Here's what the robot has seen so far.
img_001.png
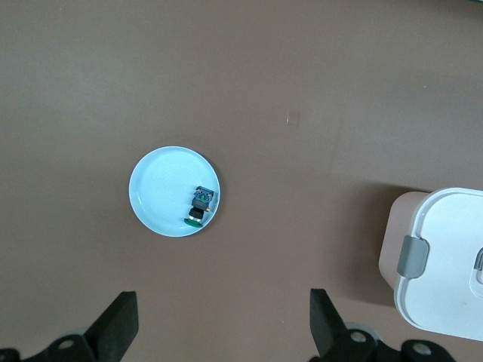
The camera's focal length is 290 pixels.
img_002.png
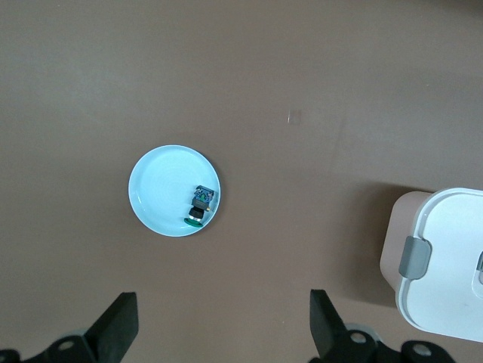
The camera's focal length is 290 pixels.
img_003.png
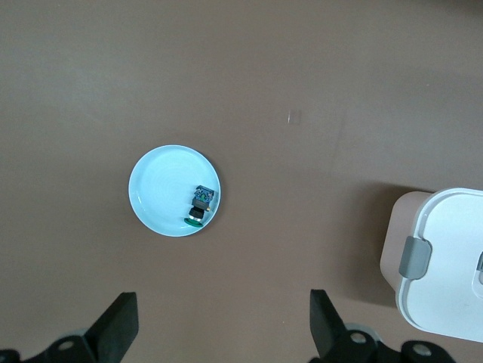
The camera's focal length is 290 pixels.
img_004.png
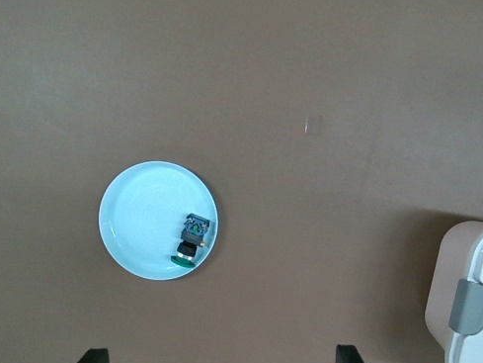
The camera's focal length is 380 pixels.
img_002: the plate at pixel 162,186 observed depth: 598 millimeters
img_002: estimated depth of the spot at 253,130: 582 millimeters
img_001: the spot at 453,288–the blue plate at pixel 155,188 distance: 550 millimeters
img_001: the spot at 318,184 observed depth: 596 millimeters
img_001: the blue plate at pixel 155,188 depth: 603 millimeters
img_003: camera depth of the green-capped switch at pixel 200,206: 574 millimeters
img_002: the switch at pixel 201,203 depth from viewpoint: 573 millimeters
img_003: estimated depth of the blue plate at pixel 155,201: 602 millimeters
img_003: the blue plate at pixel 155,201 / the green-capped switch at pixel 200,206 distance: 102 millimeters
